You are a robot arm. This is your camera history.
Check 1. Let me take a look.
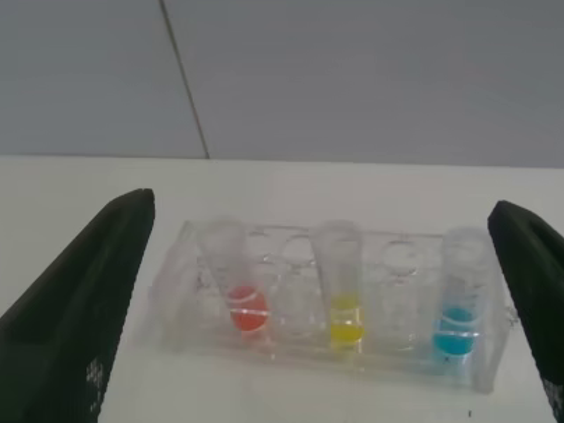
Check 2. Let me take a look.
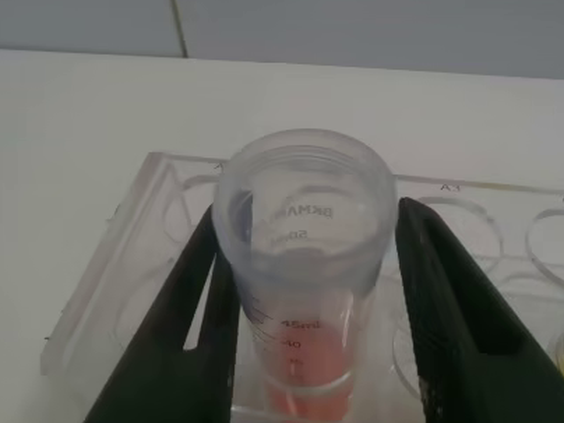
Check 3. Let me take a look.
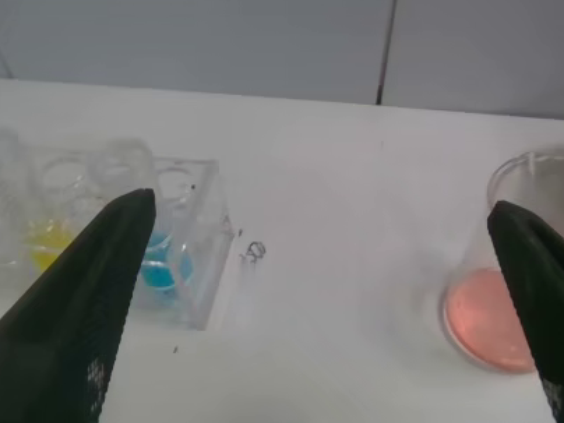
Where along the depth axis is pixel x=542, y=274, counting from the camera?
93 mm.
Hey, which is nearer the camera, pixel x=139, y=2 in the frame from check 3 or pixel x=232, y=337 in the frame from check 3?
Pixel x=232, y=337 in the frame from check 3.
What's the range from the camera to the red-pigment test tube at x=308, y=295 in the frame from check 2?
97 mm.
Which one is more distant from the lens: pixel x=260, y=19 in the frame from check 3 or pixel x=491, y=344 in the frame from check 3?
Pixel x=260, y=19 in the frame from check 3.
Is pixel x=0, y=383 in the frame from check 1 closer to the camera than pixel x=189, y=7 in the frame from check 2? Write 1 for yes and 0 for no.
1
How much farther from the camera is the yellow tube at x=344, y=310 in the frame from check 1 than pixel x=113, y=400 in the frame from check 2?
243 mm.
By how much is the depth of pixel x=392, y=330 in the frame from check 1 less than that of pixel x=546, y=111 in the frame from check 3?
89 mm.
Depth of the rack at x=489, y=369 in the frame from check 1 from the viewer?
321 mm.
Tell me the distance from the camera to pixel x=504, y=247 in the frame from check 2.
215 mm.
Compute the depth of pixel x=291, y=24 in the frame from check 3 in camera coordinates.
401 mm.
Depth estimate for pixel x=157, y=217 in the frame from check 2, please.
239 mm.
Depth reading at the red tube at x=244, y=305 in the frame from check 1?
343 mm.
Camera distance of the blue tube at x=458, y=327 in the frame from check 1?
288 mm.
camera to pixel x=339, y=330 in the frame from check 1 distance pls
320 mm.
